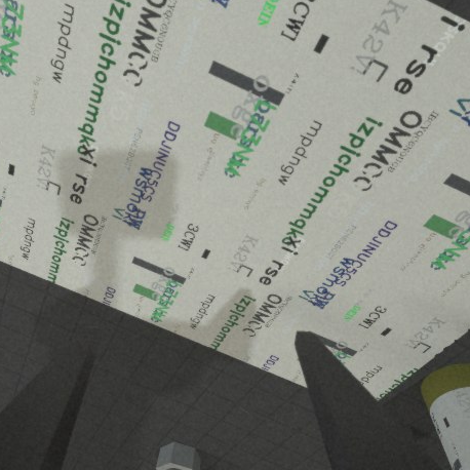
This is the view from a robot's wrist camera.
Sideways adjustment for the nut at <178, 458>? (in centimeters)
left: 1.5 centimeters
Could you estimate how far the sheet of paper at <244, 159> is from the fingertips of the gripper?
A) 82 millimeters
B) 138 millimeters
A)
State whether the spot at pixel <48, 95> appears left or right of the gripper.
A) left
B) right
A)
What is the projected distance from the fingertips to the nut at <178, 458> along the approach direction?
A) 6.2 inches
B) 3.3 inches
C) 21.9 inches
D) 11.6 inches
B)
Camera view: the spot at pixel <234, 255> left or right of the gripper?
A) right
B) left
A)
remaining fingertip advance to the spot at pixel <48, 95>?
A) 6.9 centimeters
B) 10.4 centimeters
A)
